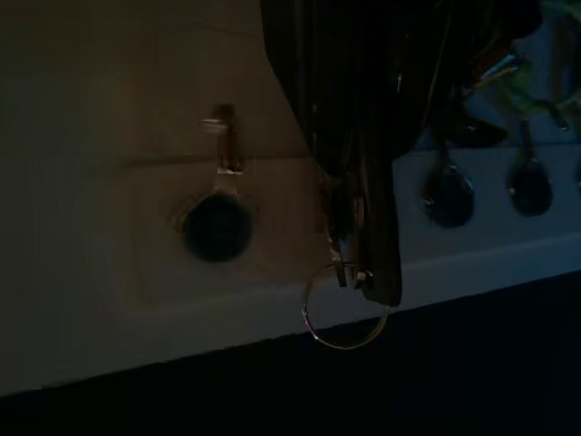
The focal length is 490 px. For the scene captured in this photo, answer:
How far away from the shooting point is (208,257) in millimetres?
132

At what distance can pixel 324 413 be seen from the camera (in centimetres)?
14.2

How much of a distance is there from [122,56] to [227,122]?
0.031 m

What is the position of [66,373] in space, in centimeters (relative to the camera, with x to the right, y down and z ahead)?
(-5.3, 3.7, 11.7)

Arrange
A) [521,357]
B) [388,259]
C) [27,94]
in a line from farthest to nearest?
[521,357], [27,94], [388,259]

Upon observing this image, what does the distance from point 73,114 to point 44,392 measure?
0.067 metres

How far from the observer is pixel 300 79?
0.075 metres

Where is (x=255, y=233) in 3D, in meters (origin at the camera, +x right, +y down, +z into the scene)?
(-0.010, 0.004, 0.137)

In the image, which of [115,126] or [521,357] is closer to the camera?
[115,126]

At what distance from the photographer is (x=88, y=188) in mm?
122

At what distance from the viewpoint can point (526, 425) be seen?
17.3cm

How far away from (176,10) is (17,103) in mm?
47

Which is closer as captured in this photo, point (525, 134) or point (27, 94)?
point (27, 94)

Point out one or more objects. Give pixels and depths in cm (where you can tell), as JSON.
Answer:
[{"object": "silver key ring", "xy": [346, 309]}, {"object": "bare hook", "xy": [219, 226], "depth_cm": 13.3}]

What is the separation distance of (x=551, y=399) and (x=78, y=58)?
0.642 feet

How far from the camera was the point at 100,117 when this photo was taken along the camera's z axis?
12.4 centimetres

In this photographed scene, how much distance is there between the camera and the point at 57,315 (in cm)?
11.7

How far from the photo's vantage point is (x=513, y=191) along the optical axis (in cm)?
17.5
